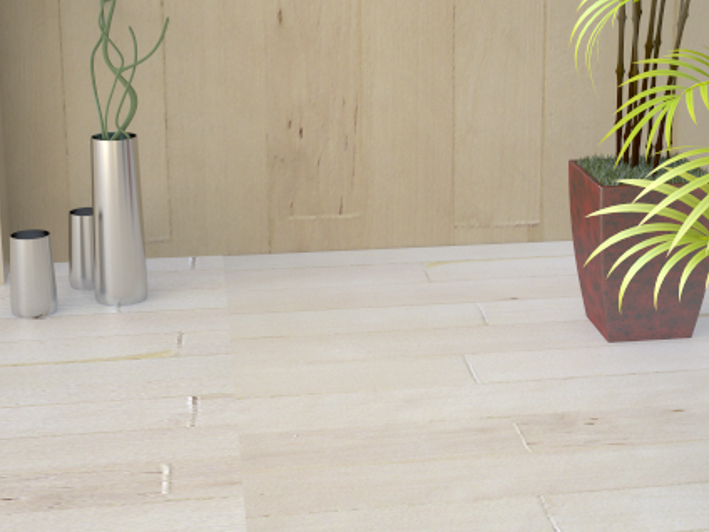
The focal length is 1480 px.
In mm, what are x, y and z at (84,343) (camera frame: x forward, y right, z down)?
(2417, -425, 121)

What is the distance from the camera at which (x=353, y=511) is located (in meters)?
1.81

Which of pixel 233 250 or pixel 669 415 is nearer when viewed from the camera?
pixel 669 415

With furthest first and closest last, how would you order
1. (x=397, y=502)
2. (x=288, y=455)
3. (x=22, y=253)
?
(x=22, y=253)
(x=288, y=455)
(x=397, y=502)

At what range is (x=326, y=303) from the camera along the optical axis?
8.51 feet

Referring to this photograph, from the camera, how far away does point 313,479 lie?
6.25 feet

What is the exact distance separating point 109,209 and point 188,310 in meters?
0.22

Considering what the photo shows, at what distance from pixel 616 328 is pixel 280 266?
73 centimetres

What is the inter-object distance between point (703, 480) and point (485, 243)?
1.14 meters

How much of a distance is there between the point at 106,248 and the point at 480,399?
2.52 feet

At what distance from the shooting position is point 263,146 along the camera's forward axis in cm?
284

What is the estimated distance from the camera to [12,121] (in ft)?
9.12

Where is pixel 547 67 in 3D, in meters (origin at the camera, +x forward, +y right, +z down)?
(2.86, 0.38, -0.39)

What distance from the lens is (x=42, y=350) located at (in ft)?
7.84

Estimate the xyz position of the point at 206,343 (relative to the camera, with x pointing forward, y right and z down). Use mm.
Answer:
(2406, -233, 122)

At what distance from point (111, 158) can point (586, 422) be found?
0.96m

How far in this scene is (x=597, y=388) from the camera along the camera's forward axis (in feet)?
7.15

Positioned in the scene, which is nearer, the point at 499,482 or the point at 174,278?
the point at 499,482

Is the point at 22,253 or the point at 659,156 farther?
the point at 22,253

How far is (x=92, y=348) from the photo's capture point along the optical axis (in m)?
2.39

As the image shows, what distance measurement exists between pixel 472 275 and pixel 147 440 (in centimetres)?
89

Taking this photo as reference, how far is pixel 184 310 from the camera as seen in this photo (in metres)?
2.57

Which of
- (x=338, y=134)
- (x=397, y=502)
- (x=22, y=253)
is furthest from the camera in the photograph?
(x=338, y=134)
